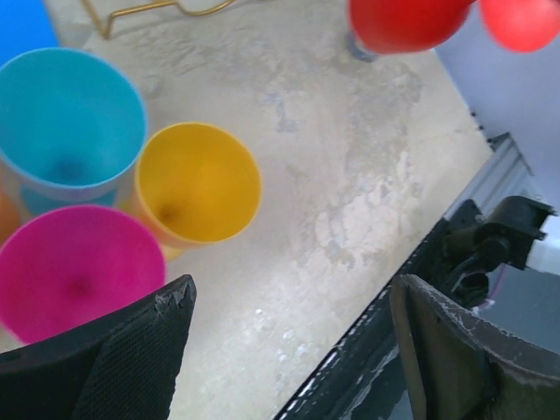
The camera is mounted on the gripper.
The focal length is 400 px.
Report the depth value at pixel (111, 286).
The estimated depth of pixel (111, 286) from the camera is 322 mm.
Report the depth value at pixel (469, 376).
The estimated depth of pixel (469, 376) from the camera is 83 mm.
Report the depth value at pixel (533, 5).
The estimated depth of pixel (533, 5) from the camera is 213 mm.
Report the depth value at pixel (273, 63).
The estimated depth of pixel (273, 63) from the camera is 519 mm.
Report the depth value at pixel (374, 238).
The estimated depth of pixel (374, 238) from the camera is 536 mm.
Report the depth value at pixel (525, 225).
The estimated depth of pixel (525, 225) from the camera is 457 mm.
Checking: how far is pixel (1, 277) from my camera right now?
Relative to the camera, pixel (1, 277) sits at a depth of 221 mm.
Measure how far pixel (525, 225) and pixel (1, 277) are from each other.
The estimated distance from pixel (1, 277) to pixel (525, 225) is 502 mm.
